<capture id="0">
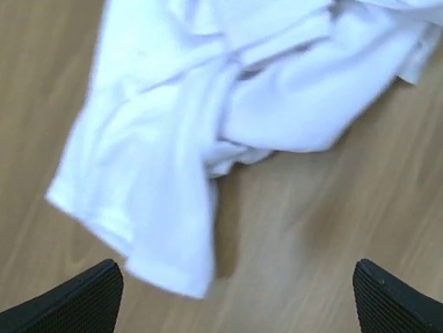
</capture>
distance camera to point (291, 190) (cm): 31.4
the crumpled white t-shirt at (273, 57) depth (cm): 29.3
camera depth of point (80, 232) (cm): 36.9
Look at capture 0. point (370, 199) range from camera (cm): 29.7
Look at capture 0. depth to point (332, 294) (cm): 30.1
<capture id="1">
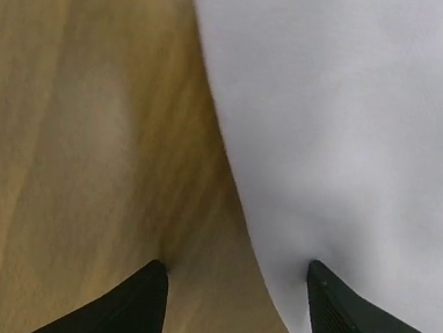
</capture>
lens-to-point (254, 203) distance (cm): 14.0
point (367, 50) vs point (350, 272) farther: point (350, 272)
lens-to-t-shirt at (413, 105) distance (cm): 12.5
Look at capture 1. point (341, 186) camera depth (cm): 13.5
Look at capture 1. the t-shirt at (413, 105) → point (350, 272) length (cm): 5.8
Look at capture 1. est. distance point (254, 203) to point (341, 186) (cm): 2.7
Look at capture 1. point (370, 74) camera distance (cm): 12.3
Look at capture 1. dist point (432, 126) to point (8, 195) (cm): 12.7
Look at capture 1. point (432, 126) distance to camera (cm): 12.8
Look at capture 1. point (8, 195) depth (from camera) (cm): 14.2
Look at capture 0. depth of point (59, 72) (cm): 38.0
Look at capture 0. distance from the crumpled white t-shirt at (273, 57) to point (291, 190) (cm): 8.9
